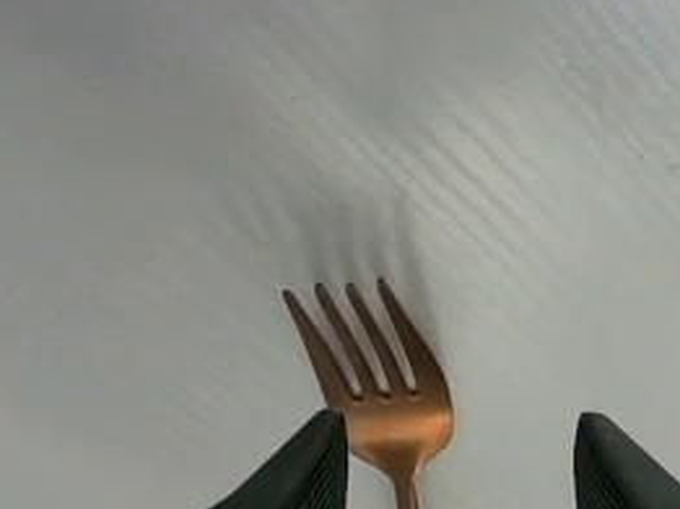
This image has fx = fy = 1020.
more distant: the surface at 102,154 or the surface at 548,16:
The surface at 102,154
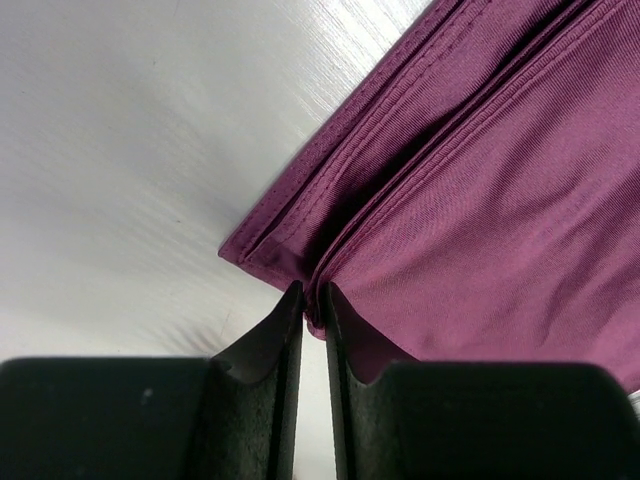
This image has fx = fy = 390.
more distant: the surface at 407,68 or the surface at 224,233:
The surface at 224,233
